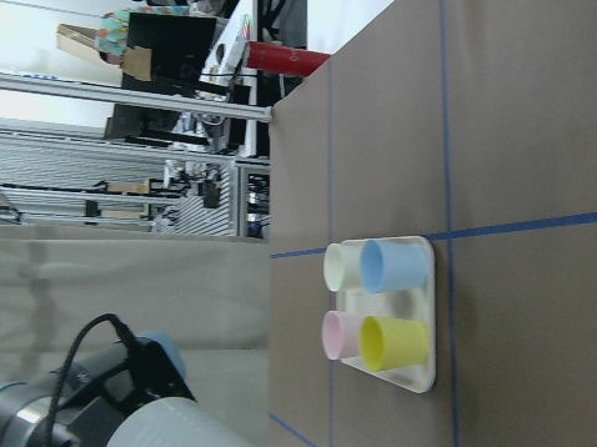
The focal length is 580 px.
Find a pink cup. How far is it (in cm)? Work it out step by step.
Position in the image: (341, 326)
Edges: (342, 312), (342, 357)
Size in the image = 357 − 312 = 45 px
Actual size ≈ 6.7 cm
Distance = focal length × actual size / size in the image = 580 × 6.7 / 45 = 86.4 cm
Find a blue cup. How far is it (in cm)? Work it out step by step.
Position in the image: (391, 265)
Edges: (360, 266), (430, 266)
Size in the image = 430 − 360 = 70 px
Actual size ≈ 9.8 cm
Distance = focal length × actual size / size in the image = 580 × 9.8 / 70 = 81.2 cm
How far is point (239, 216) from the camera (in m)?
2.104
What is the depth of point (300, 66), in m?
1.396
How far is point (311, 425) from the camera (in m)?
1.182
